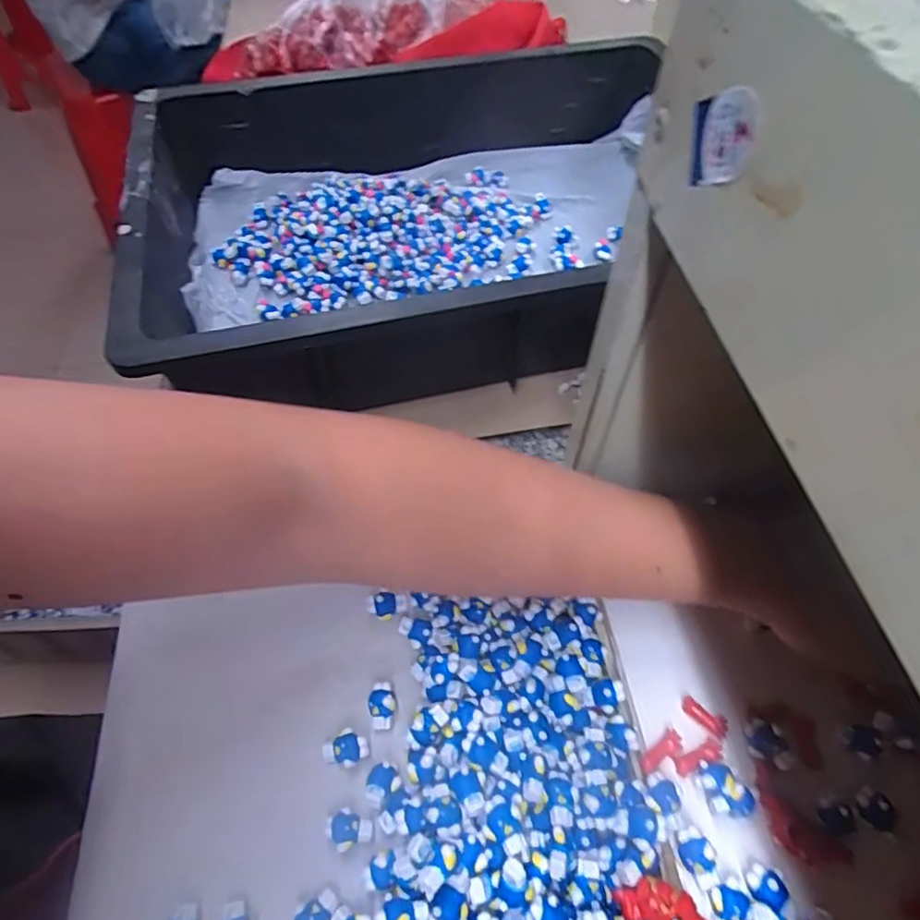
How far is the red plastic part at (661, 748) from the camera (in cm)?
27.2
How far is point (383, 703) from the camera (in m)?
0.292
